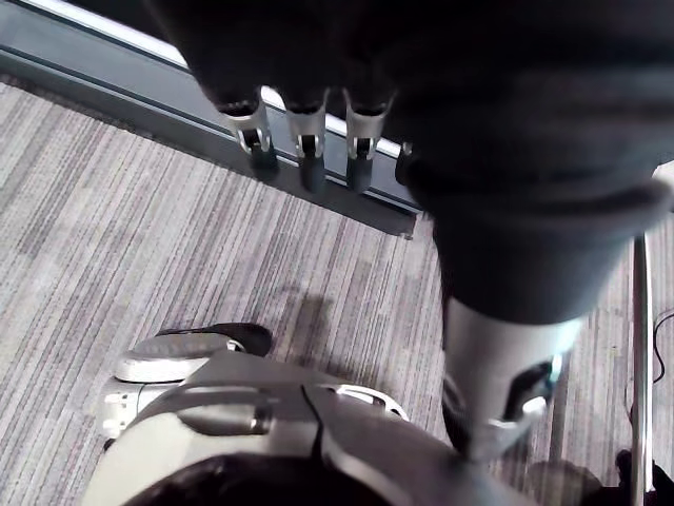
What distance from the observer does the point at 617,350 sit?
704 mm

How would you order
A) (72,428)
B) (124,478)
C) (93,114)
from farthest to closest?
1. (93,114)
2. (72,428)
3. (124,478)

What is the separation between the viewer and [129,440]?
0.15m

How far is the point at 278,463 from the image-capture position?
0.399 ft

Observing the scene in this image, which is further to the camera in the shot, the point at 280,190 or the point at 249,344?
the point at 280,190

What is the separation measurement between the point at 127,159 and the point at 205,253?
0.671ft

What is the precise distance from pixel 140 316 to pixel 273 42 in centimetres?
53.7

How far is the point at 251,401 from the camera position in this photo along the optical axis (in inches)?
5.90

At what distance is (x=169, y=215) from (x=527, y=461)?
0.78 metres

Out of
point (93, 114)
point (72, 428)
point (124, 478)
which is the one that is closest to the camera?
point (124, 478)

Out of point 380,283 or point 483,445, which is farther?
point 380,283

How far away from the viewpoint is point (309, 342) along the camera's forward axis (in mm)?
547

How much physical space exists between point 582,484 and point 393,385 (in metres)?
0.44

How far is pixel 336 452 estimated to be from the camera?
4.63 inches

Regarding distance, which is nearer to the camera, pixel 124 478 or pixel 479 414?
pixel 479 414

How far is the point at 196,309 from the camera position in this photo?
0.52 m

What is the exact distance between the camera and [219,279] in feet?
1.75

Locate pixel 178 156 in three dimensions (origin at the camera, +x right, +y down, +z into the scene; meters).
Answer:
(-0.293, -0.184, 0.559)

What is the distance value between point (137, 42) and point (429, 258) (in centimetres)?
57.4

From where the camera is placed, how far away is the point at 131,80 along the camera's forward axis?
0.44 metres

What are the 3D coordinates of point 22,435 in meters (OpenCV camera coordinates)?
(-0.446, 0.240, 0.432)

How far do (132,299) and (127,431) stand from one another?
415 millimetres

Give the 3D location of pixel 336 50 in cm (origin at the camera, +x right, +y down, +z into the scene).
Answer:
(-0.2, -4.6, 6.9)
